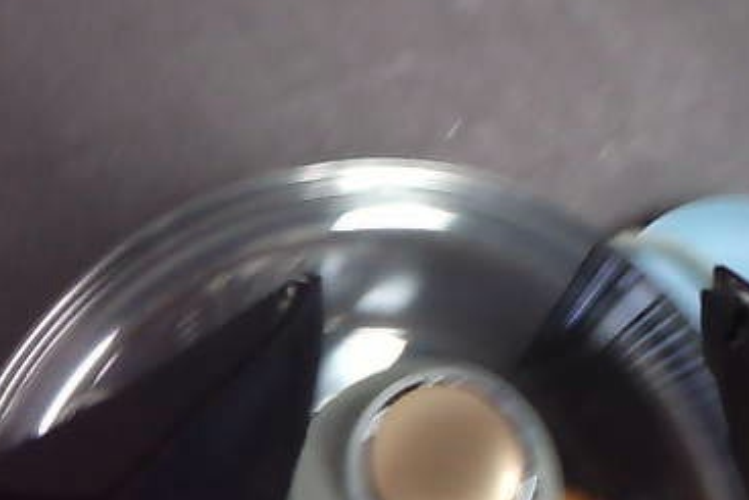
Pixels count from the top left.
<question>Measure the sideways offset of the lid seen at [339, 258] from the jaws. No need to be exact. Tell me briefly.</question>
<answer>It's 0.07 meters to the left.</answer>
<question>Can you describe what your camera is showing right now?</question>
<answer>Dark gripper fingers are over a round, transparent lid with a knob in the middle, on a greyish surface with part of a light blue object at the right.</answer>
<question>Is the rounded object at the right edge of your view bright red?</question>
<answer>No, the rounded object at the right edge is light blue.</answer>
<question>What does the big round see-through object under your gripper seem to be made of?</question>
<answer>Clear glass or plastic</answer>
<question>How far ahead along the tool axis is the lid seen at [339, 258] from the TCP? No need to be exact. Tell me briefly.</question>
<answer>0.20 meters forward.</answer>
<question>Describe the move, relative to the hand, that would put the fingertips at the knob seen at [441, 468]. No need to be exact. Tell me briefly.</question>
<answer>0.02 meters to the left, 0.09 meters down and 0.06 meters forward, relative to the hand.</answer>
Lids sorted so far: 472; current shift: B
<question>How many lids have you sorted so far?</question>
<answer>I have sorted 472 lids so far.</answer>
